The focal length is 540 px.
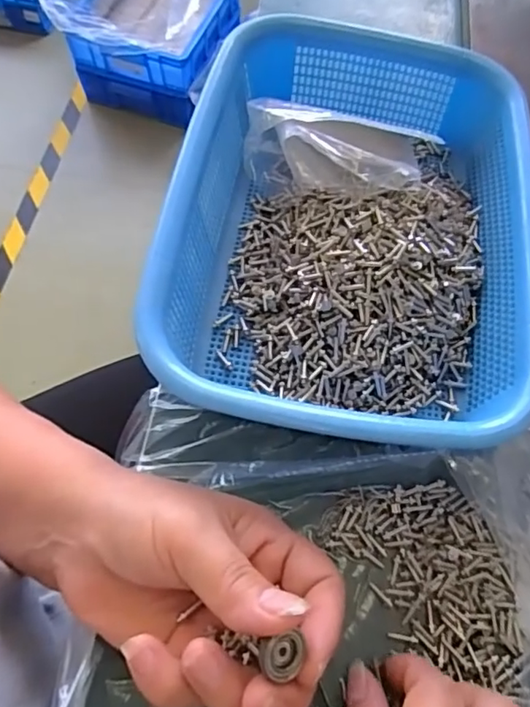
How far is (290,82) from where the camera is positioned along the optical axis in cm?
39.7

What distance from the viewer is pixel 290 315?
32.9 centimetres

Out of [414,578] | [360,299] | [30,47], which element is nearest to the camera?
[414,578]

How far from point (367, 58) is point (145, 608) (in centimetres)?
36.3

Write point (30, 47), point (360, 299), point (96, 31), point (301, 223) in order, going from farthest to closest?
point (30, 47) → point (96, 31) → point (301, 223) → point (360, 299)

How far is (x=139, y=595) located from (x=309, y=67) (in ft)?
1.150

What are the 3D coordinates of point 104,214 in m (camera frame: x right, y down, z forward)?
(-0.381, -0.350, 1.384)

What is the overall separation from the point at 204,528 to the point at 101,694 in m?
0.095

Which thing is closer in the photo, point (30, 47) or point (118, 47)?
point (118, 47)

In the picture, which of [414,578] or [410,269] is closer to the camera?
[414,578]

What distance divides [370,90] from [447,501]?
0.297 m

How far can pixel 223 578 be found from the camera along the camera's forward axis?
0.218 meters

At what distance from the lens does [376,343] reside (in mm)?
309

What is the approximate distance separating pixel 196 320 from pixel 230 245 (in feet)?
0.236

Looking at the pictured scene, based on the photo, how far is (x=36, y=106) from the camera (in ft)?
4.834

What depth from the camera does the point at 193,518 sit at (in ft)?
0.775

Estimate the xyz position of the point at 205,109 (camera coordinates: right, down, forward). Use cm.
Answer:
(-3.3, -14.7, 32.4)

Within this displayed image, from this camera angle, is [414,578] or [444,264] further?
[444,264]

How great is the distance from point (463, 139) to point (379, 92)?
2.88 inches

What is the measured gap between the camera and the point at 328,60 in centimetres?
37.6

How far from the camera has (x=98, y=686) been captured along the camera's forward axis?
0.261 m

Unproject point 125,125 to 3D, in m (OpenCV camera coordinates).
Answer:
(-0.362, -0.622, 1.497)

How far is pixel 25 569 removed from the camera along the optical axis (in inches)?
10.79
